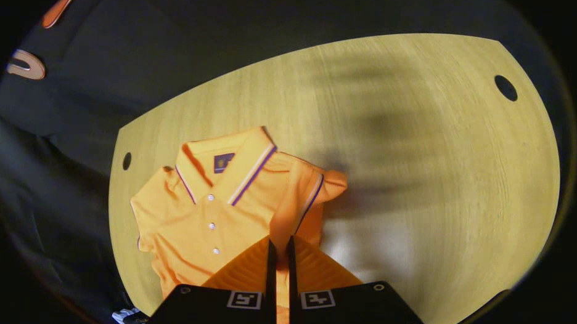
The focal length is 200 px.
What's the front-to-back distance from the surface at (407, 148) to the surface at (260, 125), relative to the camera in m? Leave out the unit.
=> 0.076
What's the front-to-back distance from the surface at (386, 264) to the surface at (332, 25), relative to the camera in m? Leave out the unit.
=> 0.053
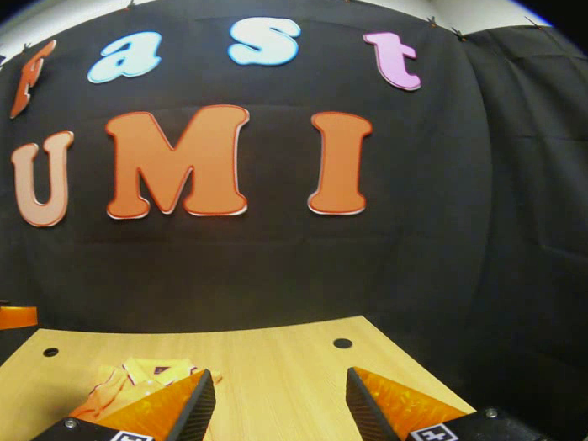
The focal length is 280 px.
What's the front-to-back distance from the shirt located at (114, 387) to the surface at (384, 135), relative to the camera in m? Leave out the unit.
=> 0.350
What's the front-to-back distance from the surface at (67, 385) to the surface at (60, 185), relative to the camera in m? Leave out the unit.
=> 0.193
